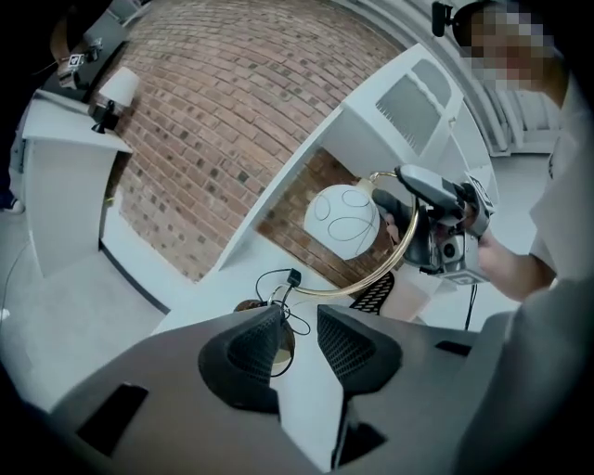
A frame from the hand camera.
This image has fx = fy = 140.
whats closer to the camera the point at <320, 329> or the globe at <342, 220>
Answer in a sentence.
The point at <320, 329> is closer.
camera distance: the point at <392, 224> less than the point at <293, 255>? Answer yes or no.
Yes
Tell me the distance from the viewpoint to the point at <202, 134>. Report lengths in centimetres. Roughly is fine. Tell me briefly.
About 48 cm from the camera.
